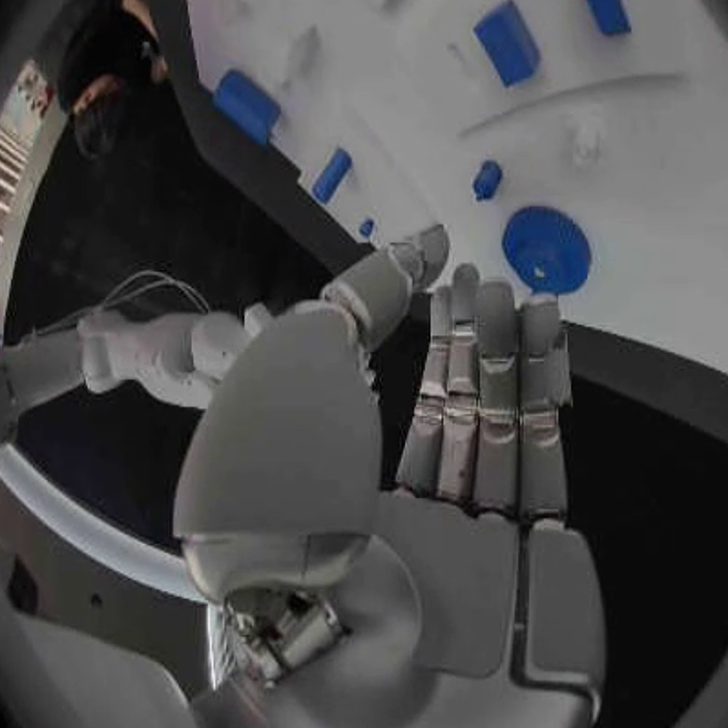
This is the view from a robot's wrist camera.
What's the z-distance of the blue gear at (544, 249) from the camera? (in centimeters)
=> About 11.2 cm
What is the true 3D distance from the spot at pixel (469, 157) to the blue gear at (544, 249)? (in centimeters)
=> About 6.2 cm
Say the depth of the spot at pixel (320, 104). (in centimeters)
=> About 14.9 cm
